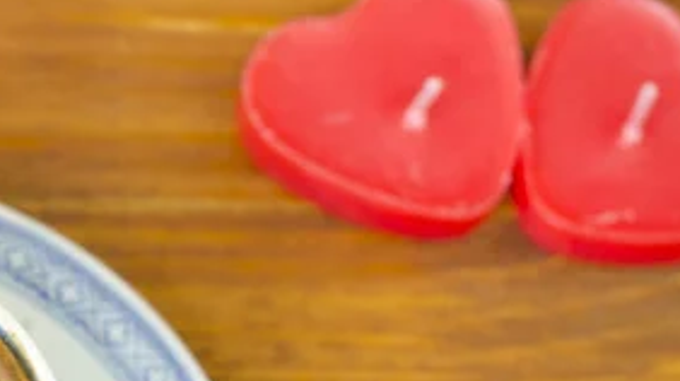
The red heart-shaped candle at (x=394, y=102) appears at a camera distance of 12.8 in.
